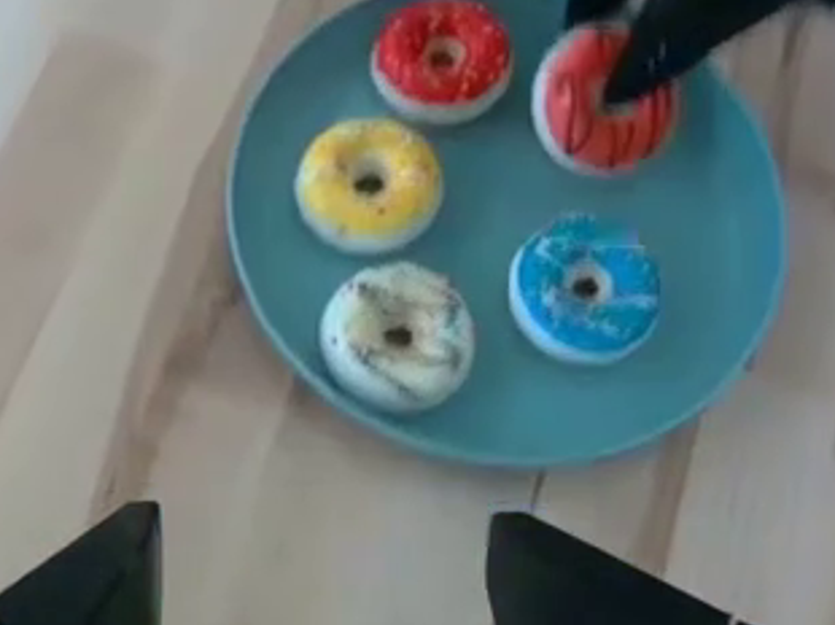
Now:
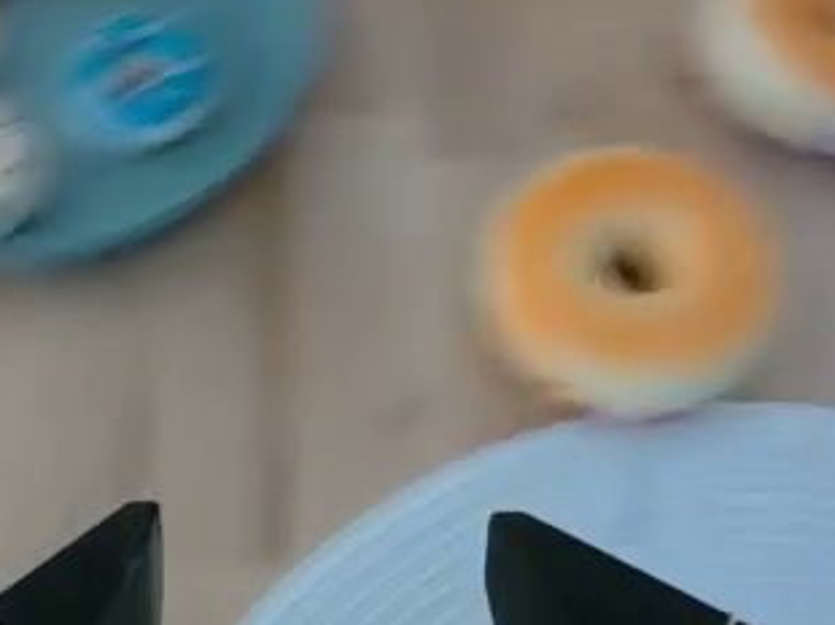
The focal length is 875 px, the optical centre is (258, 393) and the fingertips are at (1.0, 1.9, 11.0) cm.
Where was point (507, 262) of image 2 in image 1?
out of view
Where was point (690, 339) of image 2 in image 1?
out of view
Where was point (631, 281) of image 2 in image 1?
out of view
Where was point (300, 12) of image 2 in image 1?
[763, 288]
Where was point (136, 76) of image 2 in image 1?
[577, 286]
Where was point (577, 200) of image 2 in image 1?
out of view
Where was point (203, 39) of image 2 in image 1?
[655, 276]
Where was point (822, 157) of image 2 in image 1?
out of view
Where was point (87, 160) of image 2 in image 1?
[503, 348]
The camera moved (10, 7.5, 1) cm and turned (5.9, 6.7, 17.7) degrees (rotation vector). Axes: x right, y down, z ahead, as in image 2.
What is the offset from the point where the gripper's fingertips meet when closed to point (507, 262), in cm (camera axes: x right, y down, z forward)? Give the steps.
Same point in image 1: out of view, so can't triangulate
Depth by eye ≈ 24.1 cm
Right of the camera = (x - centre x) * depth / focal length = (507 - 258) * 24.1 / 875 = 6.9 cm
Down from the camera = (y - centre y) * depth / focal length = (262 - 393) * 24.1 / 875 = -3.6 cm
Offset = (right, down, depth) - fingertips = (6.9, -3.6, 24.1) - (1.0, 1.9, 11.0) = (5.9, -5.5, 13.1) cm
Between the fingers? no
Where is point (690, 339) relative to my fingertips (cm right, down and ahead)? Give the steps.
Same point in image 1: out of view, so can't triangulate
Depth by eye ≈ 22.5 cm
Right of the camera = (x - centre x) * depth / focal length = (690 - 258) * 22.5 / 875 = 11.1 cm
Down from the camera = (y - centre y) * depth / focal length = (339 - 393) * 22.5 / 875 = -1.4 cm
Offset = (right, down, depth) - fingertips = (11.1, -1.4, 22.5) - (1.0, 1.9, 11.0) = (10.1, -3.3, 11.5) cm
Between the fingers? no
